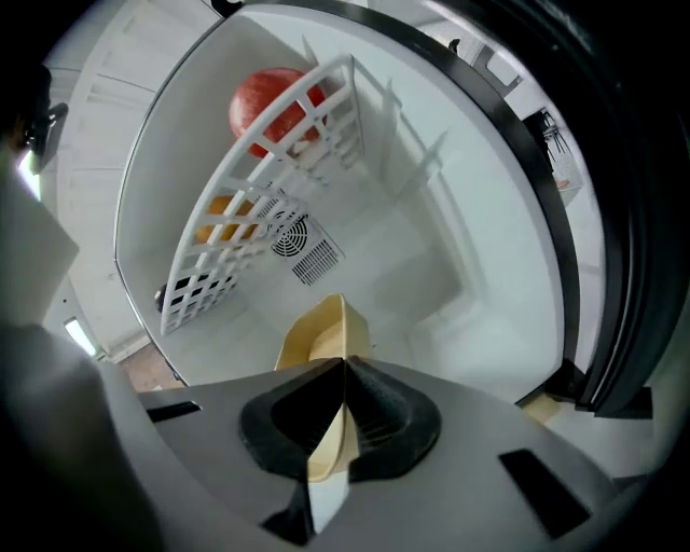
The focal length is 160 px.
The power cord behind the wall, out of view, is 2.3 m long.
Question: I'd like the distance from the camera to pixel (279, 344).
Answer: Roughly 32.4 centimeters.

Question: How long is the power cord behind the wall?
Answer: The power cord is 2.3 m long.

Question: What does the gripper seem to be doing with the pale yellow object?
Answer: Placing it in or taking it out of the white compartment

Question: Is it pixel (400, 160) or the container at (322, 330) that's farther from the camera?
Answer: The container at (322, 330), I'd say.

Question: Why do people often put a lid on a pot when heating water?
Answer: A lid keeps heat in, so the water boils sooner.

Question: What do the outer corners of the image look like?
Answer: Dark, nearly black

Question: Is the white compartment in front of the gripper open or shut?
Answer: Open

Question: Does the spot at (431, 290) lie beyond 40 centimeters of the camera?
Answer: No

